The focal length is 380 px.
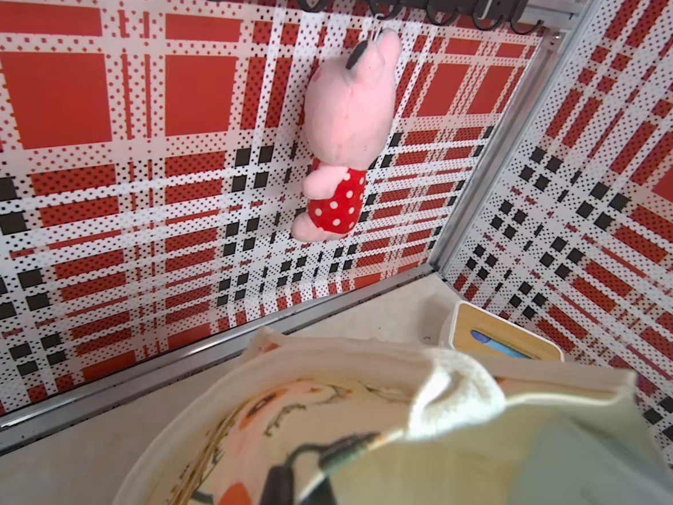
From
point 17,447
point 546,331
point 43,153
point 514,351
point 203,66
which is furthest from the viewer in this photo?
point 546,331

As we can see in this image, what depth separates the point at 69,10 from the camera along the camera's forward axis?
0.25 m

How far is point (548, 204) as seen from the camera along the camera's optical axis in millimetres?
729

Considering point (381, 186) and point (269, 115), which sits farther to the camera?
point (381, 186)

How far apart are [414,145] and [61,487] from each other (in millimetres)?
621

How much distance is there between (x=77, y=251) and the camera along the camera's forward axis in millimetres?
369

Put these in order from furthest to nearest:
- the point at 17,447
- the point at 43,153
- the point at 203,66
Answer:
1. the point at 17,447
2. the point at 203,66
3. the point at 43,153

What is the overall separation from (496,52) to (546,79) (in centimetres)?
12.9

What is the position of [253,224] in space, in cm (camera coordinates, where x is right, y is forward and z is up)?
(-11.6, 51.6, 3.5)

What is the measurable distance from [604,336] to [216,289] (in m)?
0.65

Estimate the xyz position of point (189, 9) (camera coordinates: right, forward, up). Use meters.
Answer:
(-0.120, 0.305, 0.182)

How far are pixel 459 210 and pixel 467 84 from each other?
268mm

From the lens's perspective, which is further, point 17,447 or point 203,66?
point 17,447

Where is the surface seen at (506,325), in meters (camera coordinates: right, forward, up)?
(0.279, 0.679, -0.116)

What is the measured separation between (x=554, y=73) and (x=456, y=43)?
0.24 meters

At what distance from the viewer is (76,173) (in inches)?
12.69

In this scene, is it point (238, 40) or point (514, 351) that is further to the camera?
point (514, 351)

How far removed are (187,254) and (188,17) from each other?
255mm

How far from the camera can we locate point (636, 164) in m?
0.63

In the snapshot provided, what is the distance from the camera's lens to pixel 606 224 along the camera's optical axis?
0.67m

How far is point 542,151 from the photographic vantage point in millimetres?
719

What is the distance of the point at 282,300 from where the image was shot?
26.64 inches

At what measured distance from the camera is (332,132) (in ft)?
1.19
